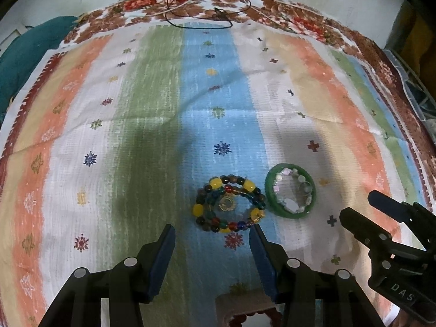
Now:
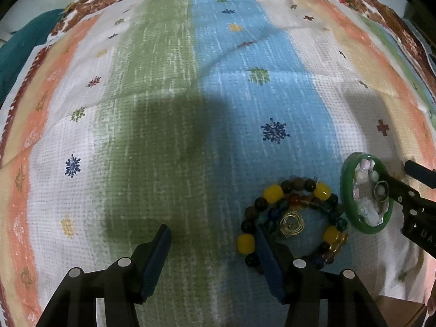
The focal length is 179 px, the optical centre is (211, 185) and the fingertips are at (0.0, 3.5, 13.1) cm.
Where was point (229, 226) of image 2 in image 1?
[188, 199]
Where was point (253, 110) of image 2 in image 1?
[210, 135]
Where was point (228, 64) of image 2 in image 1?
[198, 103]
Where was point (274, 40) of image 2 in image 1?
[235, 84]
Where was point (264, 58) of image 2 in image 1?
[224, 99]
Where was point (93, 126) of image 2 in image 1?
[107, 135]
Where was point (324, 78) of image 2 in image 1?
[266, 113]
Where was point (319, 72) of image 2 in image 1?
[264, 109]
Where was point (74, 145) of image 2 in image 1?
[92, 145]
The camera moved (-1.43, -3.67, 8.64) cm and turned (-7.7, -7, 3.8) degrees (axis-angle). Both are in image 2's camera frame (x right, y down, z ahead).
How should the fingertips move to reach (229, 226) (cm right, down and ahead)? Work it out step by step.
Match in image 1: (188, 199)
Lens distortion: small
Without the rotation = (188, 199) rotated by (7.7, 7, -3.8) degrees = (210, 176)
Disparity in y = 176 - 226 = -50 px
Pixels from centre = 176 - 185 = -9 px
Depth = (focal length * move down - pixels from centre * move ahead) / disparity = (179 * (-3.67) - (-9) * 8.64) / (-50) = (-656.93 - (-77.76)) / (-50) = -579.17 / (-50) = 11.6 cm
Right of the camera = (x - centre x) * depth / focal length = (229 - 211) * 11.6 / 179 = 1.2 cm
Down from the camera = (y - centre y) * depth / focal length = (226 - 185) * 11.6 / 179 = 2.7 cm
Offset = (right, down, depth) - fingertips = (1.2, 2.7, 11.6) - (0.0, 3.5, 13.1) = (1.2, -0.8, -1.5) cm
Would closing now pinch that exact spot? maybe
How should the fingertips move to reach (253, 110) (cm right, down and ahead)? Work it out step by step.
Match in image 1: (210, 135)
Lens distortion: too large to triangulate
Depth by eye: about 13.6 cm
Right of the camera: about 3.4 cm
Down from the camera: about -6.1 cm
Offset = (right, down, depth) - fingertips = (3.4, -6.1, 13.6) - (0.0, 3.5, 13.1) = (3.4, -9.6, 0.5) cm
Would closing now pinch that exact spot? no
